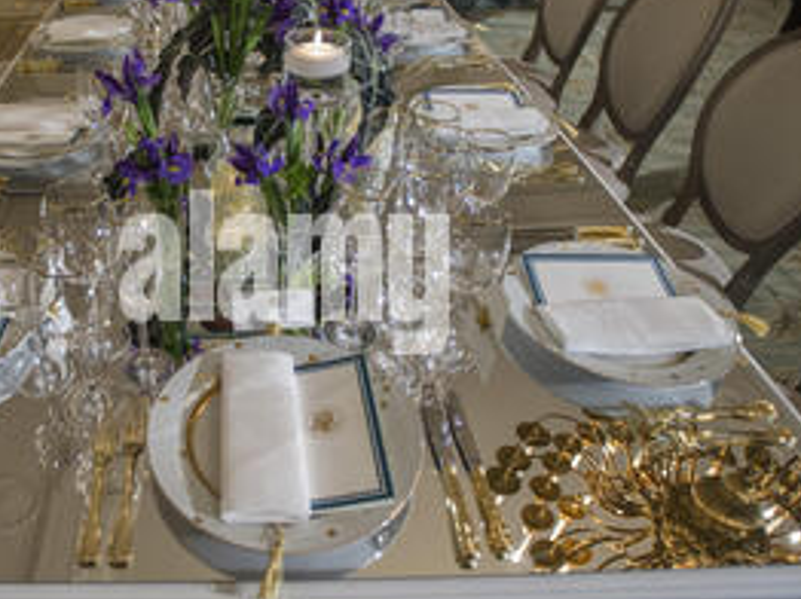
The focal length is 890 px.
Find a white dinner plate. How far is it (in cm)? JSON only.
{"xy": [304, 539], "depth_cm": 88.4}
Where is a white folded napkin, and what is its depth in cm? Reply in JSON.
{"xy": [637, 325], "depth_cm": 113.0}
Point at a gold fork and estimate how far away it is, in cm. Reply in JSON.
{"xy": [129, 490], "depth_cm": 98.0}
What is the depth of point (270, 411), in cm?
98.2
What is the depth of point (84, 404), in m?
1.09
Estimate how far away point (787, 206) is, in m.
1.54
